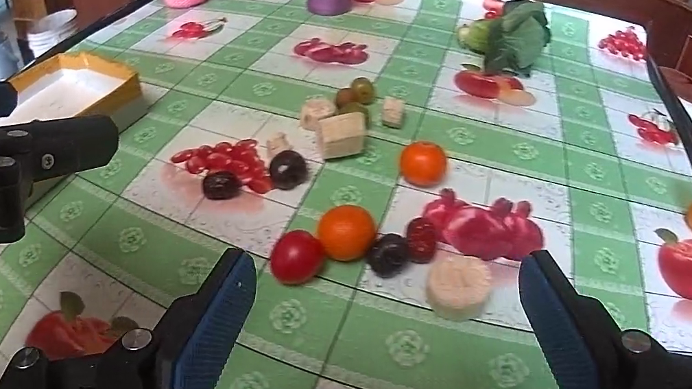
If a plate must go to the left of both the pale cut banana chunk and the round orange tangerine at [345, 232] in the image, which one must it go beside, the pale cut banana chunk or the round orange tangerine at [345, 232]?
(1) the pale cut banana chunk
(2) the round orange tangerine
(2) the round orange tangerine
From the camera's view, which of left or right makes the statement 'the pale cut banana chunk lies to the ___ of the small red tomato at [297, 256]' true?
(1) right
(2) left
(1) right
